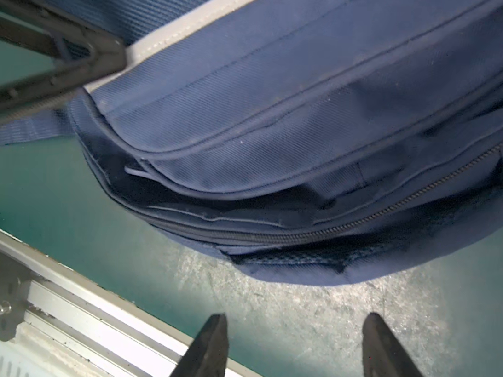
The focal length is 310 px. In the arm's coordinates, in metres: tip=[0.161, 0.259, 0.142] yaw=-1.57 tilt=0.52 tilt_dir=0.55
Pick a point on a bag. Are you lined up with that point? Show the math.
Bag: at (363, 37)
Going straight down, the gripper lands at: (332, 244)
Gap right in the picture ≈ 0.019 m
Gap up in the picture ≈ 0.097 m
Picture right, in the arm's axes = (cos(yaw), sin(yaw)) = (cos(-1.57), sin(-1.57)) = (0.001, -1.000)
Picture up, in the arm's axes = (-sin(yaw), cos(yaw)) = (1.000, 0.001)
Move = gap right · picture right + gap up · picture up = 0.019 · (0.001, -1.000) + 0.097 · (1.000, 0.001) = (0.097, -0.019) m
New position = tip + move = (0.161, 0.259) + (0.097, -0.019) = (0.258, 0.240) m
Length of the move = √(0.097² + (-0.019)²) = 0.099 m
Lined up (within 0.02 m)? 0.099 ≥ 0.02, so no
